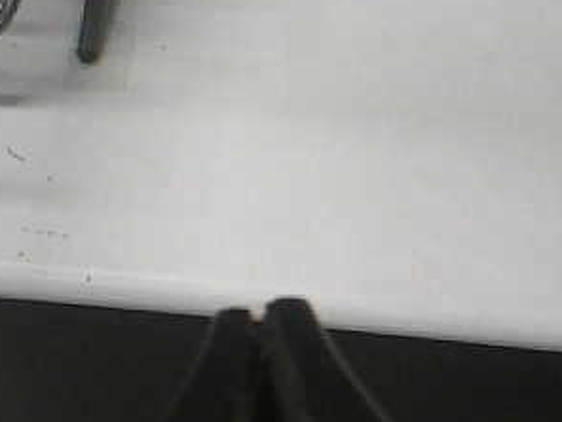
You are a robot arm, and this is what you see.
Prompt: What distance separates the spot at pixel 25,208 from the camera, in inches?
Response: 16.2 in

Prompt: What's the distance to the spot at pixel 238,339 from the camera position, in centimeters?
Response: 10.3 cm

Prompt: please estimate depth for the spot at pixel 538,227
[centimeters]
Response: 41.3 cm

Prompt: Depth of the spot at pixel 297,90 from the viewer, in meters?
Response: 0.442 m

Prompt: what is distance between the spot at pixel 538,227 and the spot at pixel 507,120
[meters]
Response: 0.054 m

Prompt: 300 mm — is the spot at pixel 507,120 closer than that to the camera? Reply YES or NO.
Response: NO

